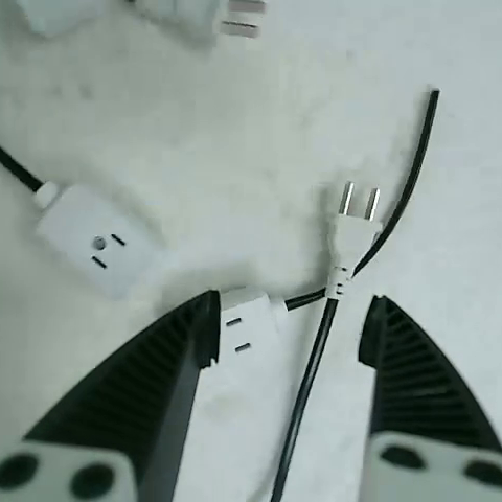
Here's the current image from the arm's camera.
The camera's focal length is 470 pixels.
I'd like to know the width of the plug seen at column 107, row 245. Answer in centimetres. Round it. approx. 3 centimetres
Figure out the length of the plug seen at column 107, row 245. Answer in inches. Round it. approx. 2 inches
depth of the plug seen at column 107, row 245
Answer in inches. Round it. approx. 8 inches
